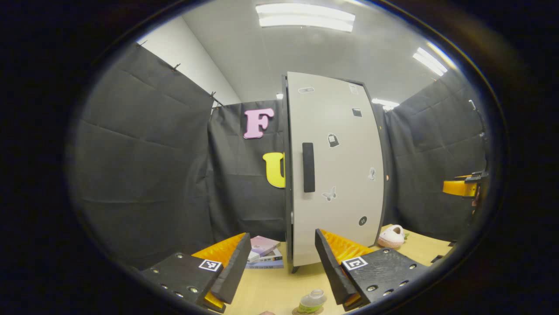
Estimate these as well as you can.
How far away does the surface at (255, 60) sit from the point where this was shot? About 210.9 centimetres
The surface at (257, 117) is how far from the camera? About 135.8 centimetres
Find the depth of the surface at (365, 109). About 52.5 centimetres
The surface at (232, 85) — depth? About 284.0 centimetres
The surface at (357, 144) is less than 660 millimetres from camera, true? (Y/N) Y
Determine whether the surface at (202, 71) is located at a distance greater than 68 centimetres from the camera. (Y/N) Y
